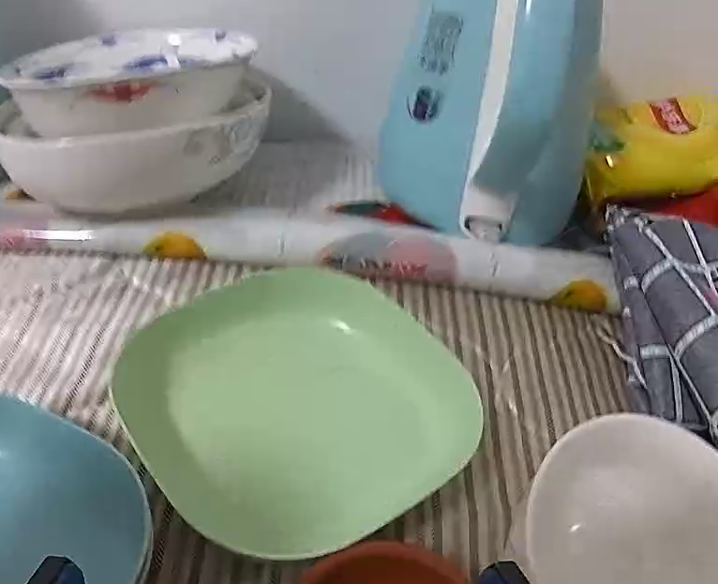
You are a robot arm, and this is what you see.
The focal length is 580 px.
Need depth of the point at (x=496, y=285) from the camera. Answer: ~13.4 inches
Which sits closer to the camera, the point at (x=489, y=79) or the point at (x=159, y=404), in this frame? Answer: The point at (x=159, y=404)
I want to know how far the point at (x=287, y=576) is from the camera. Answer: ~7.8 inches
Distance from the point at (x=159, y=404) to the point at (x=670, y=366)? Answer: ~10.6 inches
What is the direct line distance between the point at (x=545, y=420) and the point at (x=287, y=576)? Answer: ~6.1 inches
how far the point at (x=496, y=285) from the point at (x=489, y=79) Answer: ~4.8 inches
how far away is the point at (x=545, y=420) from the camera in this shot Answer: ~11.0 inches
